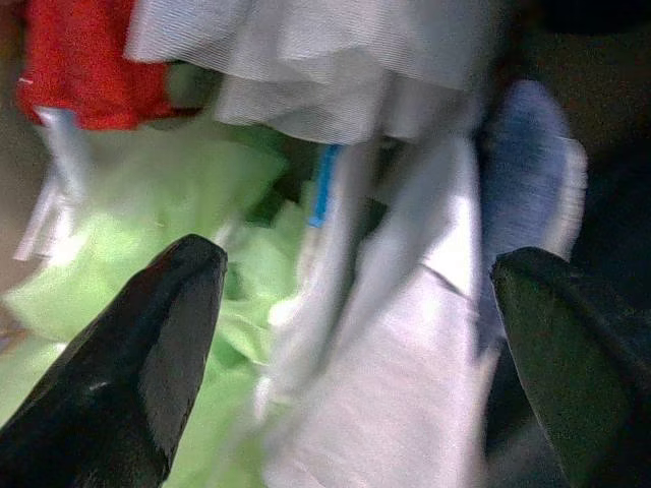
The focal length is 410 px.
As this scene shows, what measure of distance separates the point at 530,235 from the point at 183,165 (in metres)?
0.277

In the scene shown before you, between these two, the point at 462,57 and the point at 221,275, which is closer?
the point at 221,275

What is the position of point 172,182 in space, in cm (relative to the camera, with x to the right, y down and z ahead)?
(-12.9, -4.8, 34.5)

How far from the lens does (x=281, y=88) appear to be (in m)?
0.163

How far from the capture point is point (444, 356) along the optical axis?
182 mm

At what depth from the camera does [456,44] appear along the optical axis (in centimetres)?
17.9

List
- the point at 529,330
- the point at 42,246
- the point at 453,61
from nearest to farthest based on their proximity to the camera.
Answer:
the point at 529,330 → the point at 453,61 → the point at 42,246

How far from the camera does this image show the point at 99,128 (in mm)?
202

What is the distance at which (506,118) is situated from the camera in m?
0.207

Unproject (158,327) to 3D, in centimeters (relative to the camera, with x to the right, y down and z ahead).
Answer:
(-2.6, 1.4, 6.3)

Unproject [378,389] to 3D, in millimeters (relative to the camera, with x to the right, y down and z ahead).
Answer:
(25, 71, 195)

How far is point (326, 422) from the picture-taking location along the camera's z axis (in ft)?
0.697

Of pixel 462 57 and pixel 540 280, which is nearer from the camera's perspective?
pixel 540 280

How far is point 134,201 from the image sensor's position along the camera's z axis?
12.57 inches

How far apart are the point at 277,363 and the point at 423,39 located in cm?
23.8

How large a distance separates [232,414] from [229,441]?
21 millimetres

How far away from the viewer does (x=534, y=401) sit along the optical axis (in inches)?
3.34

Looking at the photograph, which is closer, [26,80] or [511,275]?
[511,275]

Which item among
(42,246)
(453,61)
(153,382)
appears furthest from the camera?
(42,246)

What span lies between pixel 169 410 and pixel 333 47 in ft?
0.409

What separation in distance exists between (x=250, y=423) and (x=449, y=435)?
18.4 centimetres

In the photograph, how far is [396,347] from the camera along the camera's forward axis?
18.9 centimetres

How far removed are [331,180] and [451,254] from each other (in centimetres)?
9.2
